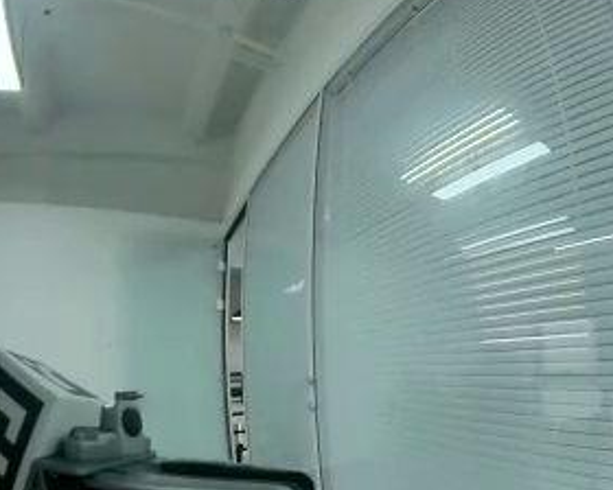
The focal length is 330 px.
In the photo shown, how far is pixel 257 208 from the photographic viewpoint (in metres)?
2.199

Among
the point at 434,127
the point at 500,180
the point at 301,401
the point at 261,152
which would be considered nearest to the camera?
the point at 500,180

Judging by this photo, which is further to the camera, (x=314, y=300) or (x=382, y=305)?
(x=314, y=300)

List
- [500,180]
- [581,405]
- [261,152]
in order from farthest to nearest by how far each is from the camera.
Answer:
[261,152] → [500,180] → [581,405]

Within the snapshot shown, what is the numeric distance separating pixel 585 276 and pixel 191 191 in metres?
3.478

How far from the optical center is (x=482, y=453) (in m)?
0.463

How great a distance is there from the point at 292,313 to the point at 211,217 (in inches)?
89.75

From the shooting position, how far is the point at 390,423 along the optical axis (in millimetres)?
722

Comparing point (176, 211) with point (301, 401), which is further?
point (176, 211)

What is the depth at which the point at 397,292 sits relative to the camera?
2.608 ft

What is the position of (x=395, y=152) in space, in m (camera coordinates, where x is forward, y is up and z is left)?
(0.929, 0.265, -0.229)

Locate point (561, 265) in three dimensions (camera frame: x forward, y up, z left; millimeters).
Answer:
(420, -11, -390)

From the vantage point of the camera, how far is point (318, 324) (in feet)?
3.777

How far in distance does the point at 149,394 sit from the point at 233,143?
2491mm

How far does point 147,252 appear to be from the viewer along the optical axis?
315.4 centimetres

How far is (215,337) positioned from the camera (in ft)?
10.036

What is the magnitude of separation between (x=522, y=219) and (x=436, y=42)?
2.134 feet

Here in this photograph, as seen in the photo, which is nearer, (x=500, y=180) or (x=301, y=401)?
(x=500, y=180)

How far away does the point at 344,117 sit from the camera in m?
1.280

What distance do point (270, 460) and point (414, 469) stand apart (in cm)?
112.1

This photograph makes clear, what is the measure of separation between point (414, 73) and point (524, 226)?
2.100 feet

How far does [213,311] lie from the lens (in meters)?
3.141

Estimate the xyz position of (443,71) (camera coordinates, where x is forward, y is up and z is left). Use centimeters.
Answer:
(82.4, 47.5, -31.5)
